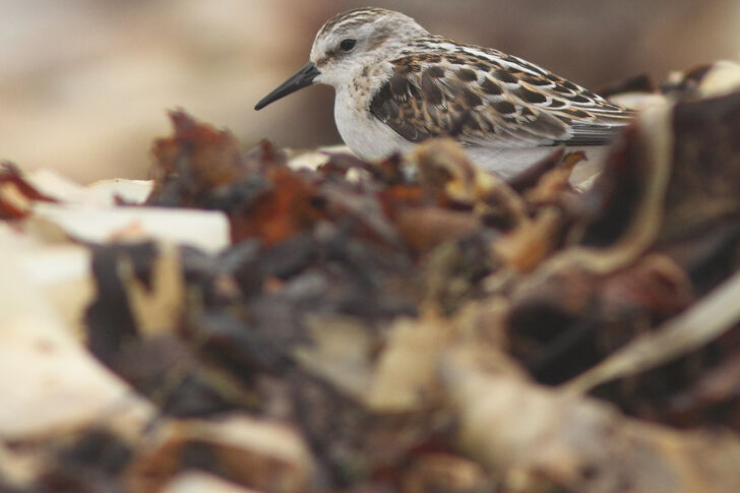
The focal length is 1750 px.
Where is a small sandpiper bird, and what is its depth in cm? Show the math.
Location: (446, 96)
Edge pixels: (306, 64), (615, 133)
Size in pixels = √((615 - 306)² + (133 - 64)²) = 317 px
Actual size ≈ 9.8 cm
Distance = focal length × actual size / size in pixels = 1750 × 9.8 / 317 = 54.1 cm
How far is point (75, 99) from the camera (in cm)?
73.1
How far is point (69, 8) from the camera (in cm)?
77.4
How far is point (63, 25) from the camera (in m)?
0.764
